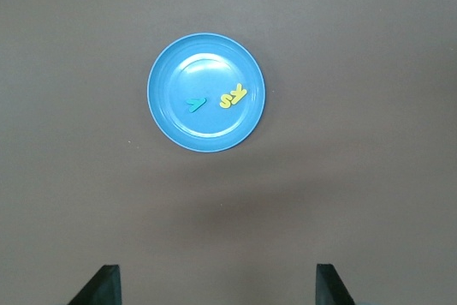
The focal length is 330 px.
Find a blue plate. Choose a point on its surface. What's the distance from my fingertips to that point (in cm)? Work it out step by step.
Where the fingertips would meet: at (219, 271), depth ≈ 16.4 cm
Blue plate: at (177, 74), depth ≈ 56.4 cm
Ahead = object depth - fingertip depth = 56.4 - 16.4 = 40.0 cm
Right of the fingertips ≈ -9.7 cm
Down from the fingertips ≈ -18.3 cm
Straight-line distance = √(ahead² + right² + down²) = √(40.0² + (-9.7)² + (-18.3)²) = 45.0 cm
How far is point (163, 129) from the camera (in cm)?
56.8
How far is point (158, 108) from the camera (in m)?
0.57
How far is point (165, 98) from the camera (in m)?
0.57
